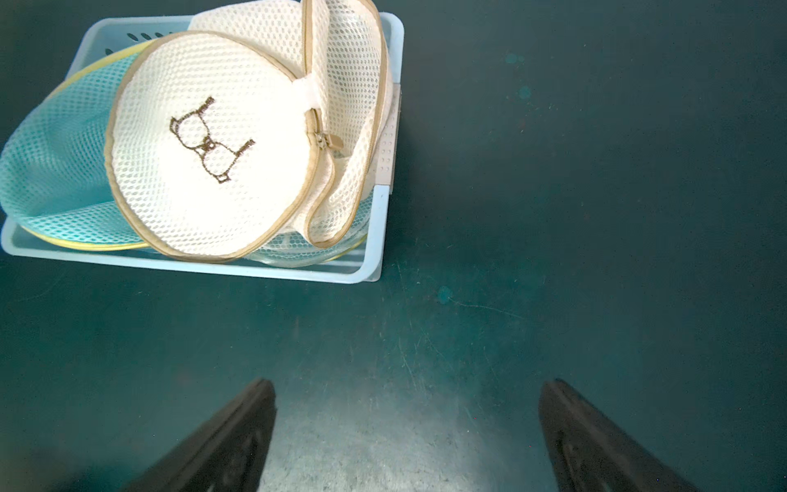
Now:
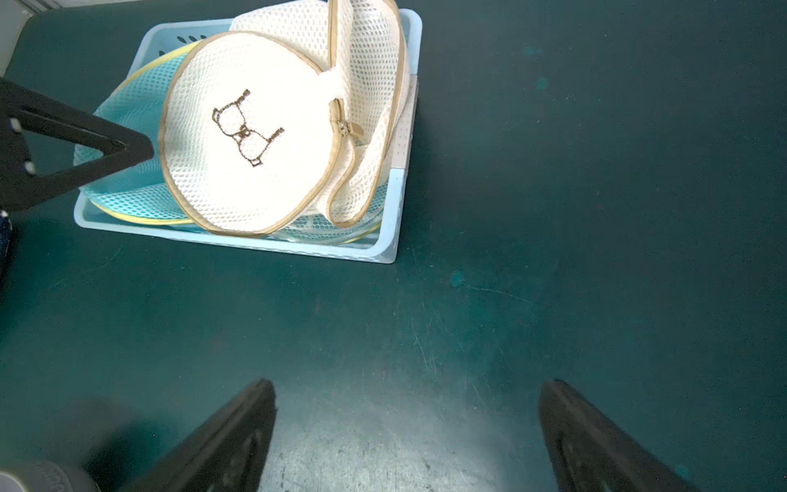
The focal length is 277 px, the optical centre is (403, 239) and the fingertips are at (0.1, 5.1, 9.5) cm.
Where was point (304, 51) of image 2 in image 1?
[275, 55]
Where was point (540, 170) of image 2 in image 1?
[525, 181]
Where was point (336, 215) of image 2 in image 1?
[315, 234]
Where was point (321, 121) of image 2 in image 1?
[296, 133]
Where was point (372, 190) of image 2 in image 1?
[355, 207]
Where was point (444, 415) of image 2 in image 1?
[436, 441]
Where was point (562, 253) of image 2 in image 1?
[550, 265]
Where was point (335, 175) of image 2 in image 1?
[313, 192]
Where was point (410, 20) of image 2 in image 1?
[391, 25]
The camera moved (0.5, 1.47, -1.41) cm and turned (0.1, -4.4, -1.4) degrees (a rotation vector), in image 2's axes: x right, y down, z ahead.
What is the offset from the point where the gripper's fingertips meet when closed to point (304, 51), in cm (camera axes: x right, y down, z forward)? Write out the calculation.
Same point in image 1: (275, 55)
Lens distortion: small
Corrected for the turn = (275, 55) rotated by (-0.1, 4.4, 1.4) degrees = (304, 59)
Disparity in y = 59 - 51 = 8 px, too small to triangulate
Estimated depth ≈ 23.6 cm
Right of the camera ≈ -8.5 cm
Down from the camera ≈ -15.0 cm
From the fingertips = (right, down, depth) - fingertips = (-8.5, -15.0, 23.6) - (0.1, 5.1, 9.5) = (-8.6, -20.1, 14.1) cm
Would the fingertips close on that exact spot? no
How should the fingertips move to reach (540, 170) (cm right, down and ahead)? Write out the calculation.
Same point in image 1: (525, 181)
Lens distortion: small, but non-square pixels can throw off triangulation
Estimated depth ≈ 28.3 cm
Right of the camera ≈ 14.0 cm
Down from the camera ≈ -6.6 cm
From the fingertips = (right, down, depth) - fingertips = (14.0, -6.6, 28.3) - (0.1, 5.1, 9.5) = (13.9, -11.7, 18.8) cm
Would the fingertips close on that exact spot? no
